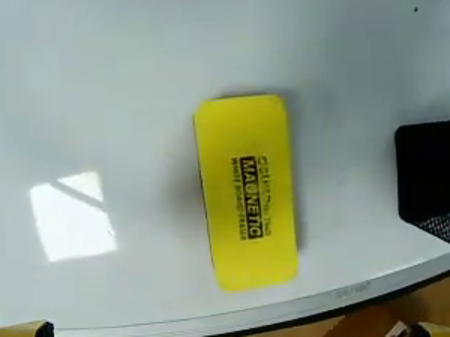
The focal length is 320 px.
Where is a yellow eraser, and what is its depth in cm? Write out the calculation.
Pixel: (243, 140)
Opposite edges: (204, 197), (292, 187)
Apparent size = √((292 - 204)² + (197 - 187)²) = 89 px
Real size ≈ 4.8 cm
Depth = focal length × real size / apparent size = 320 × 4.8 / 89 = 17.3 cm
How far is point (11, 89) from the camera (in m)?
0.165
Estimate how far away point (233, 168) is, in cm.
16.4
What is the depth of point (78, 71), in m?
0.170
